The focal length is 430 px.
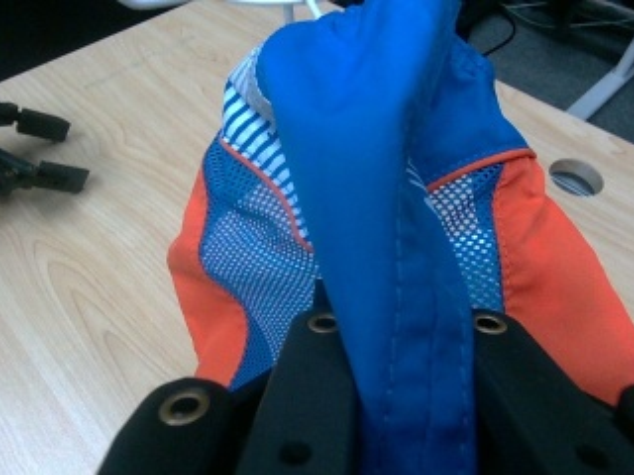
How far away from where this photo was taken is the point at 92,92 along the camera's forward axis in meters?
0.50

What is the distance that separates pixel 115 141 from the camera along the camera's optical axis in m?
0.45

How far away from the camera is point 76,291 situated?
34.4cm

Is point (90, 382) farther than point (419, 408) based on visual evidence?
Yes

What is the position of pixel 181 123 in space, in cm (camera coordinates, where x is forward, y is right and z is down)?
(46.2, -14.2, -12.0)

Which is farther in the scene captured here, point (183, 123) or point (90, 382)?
point (183, 123)

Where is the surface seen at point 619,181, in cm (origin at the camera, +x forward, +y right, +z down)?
(39.5, 28.9, -5.4)

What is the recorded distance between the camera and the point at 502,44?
164.7cm

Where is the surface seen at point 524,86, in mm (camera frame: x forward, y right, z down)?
(1490, 738, -540)

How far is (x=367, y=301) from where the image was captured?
0.229ft

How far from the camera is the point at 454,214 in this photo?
10.8cm

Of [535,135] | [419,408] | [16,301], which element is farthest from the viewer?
[535,135]

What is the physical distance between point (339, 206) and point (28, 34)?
1285 millimetres

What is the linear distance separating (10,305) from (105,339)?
85 mm

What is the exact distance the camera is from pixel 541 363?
0.212 ft

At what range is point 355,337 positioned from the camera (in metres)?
0.07

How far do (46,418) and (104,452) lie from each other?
0.157 ft

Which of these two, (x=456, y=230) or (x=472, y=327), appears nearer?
(x=472, y=327)

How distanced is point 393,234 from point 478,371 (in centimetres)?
2.6

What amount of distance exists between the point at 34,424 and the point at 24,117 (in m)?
0.28

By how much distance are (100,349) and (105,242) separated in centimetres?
9.8

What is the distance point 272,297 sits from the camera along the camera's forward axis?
0.371ft

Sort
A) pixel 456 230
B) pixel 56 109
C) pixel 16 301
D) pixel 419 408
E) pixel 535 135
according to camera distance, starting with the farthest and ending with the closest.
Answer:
1. pixel 56 109
2. pixel 535 135
3. pixel 16 301
4. pixel 456 230
5. pixel 419 408
